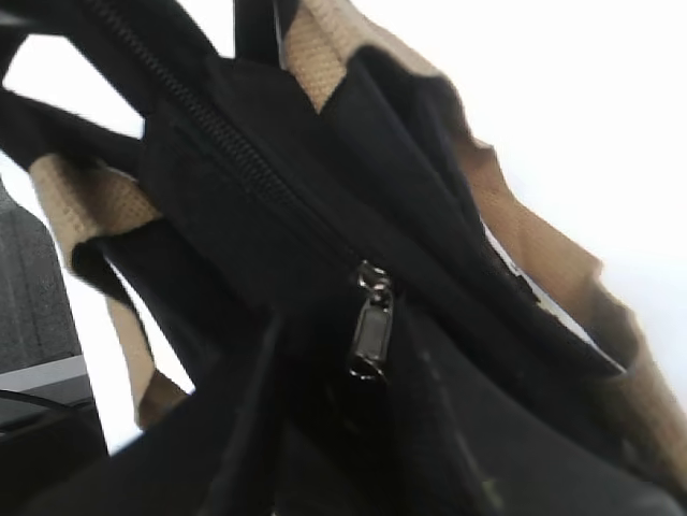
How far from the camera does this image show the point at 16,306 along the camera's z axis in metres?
1.215

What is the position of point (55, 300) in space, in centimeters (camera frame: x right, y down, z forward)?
(-65.7, 13.9, 120.0)

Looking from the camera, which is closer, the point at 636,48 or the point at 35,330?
the point at 636,48

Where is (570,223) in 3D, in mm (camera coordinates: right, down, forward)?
(129, -9, 304)

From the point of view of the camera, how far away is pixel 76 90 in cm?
38.3

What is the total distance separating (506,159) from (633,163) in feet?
0.232

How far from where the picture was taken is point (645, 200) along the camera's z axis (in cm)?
30.0

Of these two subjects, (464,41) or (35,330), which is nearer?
(464,41)

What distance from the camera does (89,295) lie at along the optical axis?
0.334 meters

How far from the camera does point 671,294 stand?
0.935 feet

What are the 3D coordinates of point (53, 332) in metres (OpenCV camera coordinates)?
(-0.653, 0.209, 1.185)

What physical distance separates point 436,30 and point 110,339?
286mm

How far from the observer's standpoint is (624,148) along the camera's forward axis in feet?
1.016

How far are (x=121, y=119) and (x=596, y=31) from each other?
1.042 ft

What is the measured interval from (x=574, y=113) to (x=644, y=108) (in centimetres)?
3.9

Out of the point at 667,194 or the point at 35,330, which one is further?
the point at 35,330

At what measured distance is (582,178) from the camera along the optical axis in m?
0.309

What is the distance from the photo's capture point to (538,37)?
33.6cm

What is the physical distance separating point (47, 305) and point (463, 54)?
1173 millimetres

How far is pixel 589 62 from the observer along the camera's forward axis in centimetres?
32.6

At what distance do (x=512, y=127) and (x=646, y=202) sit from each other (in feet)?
0.283
